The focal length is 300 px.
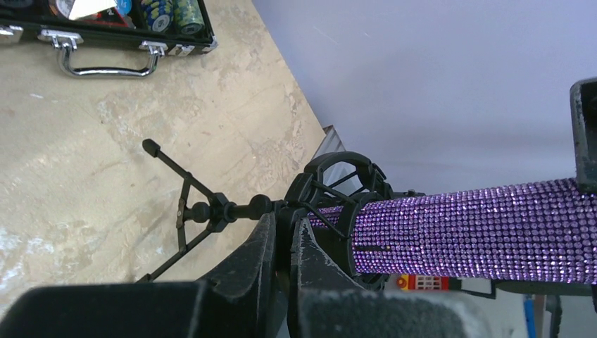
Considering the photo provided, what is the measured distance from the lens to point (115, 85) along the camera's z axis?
35.5 cm

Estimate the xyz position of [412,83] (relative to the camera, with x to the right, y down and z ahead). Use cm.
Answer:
(22.0, -17.6, 60.3)

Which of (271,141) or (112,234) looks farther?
(271,141)

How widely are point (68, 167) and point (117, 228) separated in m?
0.08

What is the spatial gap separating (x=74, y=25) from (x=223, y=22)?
263 millimetres

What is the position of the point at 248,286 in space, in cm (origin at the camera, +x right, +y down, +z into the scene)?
(-1.2, 2.6, 6.7)

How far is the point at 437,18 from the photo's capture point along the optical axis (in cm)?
51.8

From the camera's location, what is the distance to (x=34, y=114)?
0.29 metres

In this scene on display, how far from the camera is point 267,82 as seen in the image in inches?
22.99

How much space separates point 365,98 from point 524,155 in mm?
339

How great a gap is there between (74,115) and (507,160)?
73.1 cm

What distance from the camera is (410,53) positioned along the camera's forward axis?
0.57 meters

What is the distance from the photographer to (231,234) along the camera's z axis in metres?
0.45

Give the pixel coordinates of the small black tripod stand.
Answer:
(211, 210)

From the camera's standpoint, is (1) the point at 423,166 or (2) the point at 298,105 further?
(1) the point at 423,166

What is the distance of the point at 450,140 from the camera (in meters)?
0.64

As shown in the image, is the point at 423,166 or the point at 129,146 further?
the point at 423,166

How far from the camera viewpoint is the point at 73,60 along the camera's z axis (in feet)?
1.06
